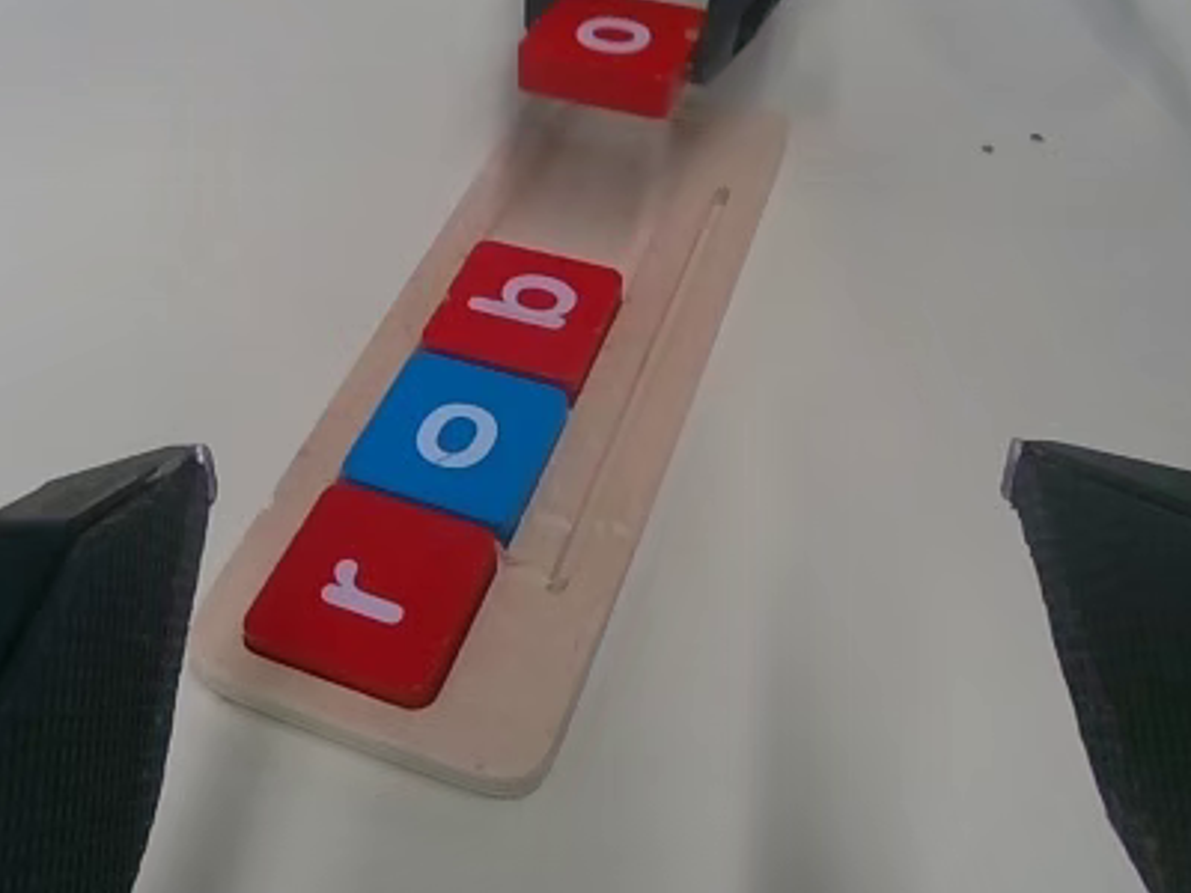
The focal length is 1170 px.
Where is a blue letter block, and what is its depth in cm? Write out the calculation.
Pixel: (463, 433)
Edge pixels: (381, 405), (541, 469)
Size in the image = sqrt((541 - 381)^2 + (469 - 405)^2) = 172 px
Actual size ≈ 3.2 cm
Depth = focal length * actual size / size in the image = 1170 * 3.2 / 172 = 21.8 cm
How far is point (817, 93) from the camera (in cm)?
28.6
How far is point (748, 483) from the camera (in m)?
0.211
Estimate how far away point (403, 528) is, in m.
0.198
